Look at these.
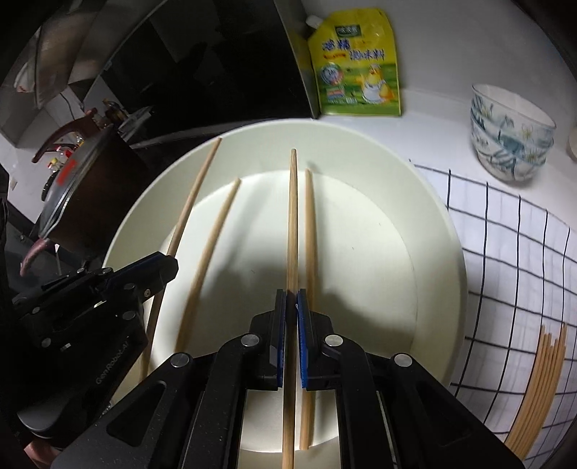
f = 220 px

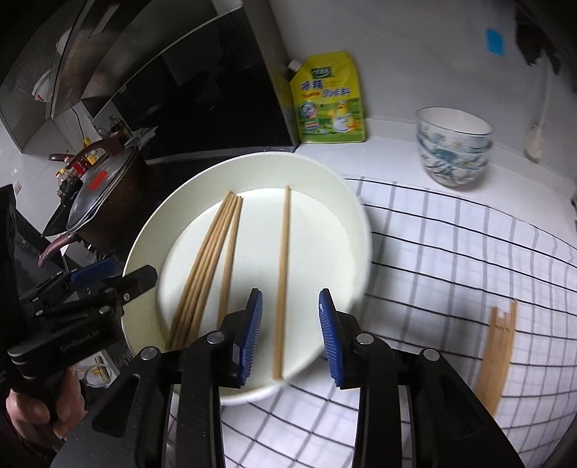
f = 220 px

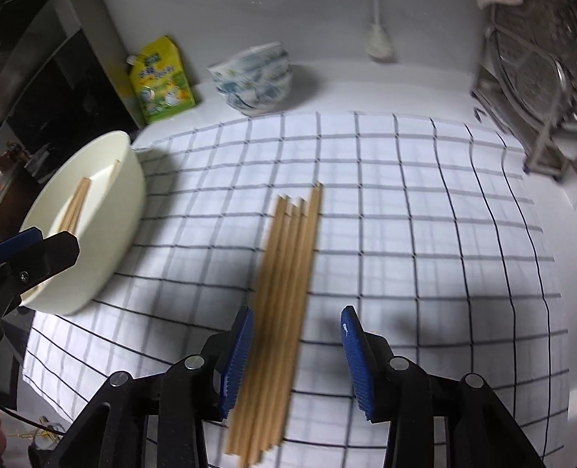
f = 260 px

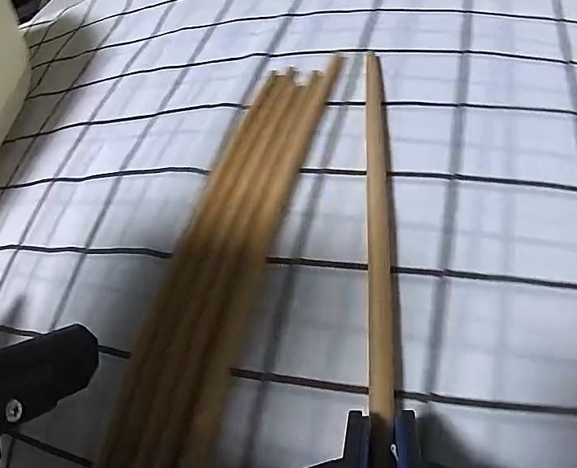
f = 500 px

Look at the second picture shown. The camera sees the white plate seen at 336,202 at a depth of 9.3 inches.
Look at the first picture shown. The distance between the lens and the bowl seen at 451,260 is 3.6 inches.
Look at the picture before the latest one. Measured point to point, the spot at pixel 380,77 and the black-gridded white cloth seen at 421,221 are 12.3 inches apart.
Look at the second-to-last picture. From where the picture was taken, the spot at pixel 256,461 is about 5.1 inches away.
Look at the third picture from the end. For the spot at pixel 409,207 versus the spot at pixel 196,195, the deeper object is the spot at pixel 196,195.
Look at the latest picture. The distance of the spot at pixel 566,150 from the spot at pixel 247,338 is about 5.1 inches.
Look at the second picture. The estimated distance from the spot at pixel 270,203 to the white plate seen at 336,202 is 3.8 inches.
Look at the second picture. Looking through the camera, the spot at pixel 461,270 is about 7.8 inches away.
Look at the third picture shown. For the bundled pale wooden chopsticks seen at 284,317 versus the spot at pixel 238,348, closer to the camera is the spot at pixel 238,348.
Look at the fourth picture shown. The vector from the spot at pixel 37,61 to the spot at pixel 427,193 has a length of 12.8 inches.
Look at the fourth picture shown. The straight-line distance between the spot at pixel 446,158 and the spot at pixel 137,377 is 5.0 inches.
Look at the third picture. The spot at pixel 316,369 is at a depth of 6.6 inches.
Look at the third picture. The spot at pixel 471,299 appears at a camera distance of 6.6 inches.
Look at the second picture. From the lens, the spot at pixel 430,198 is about 9.6 inches away.
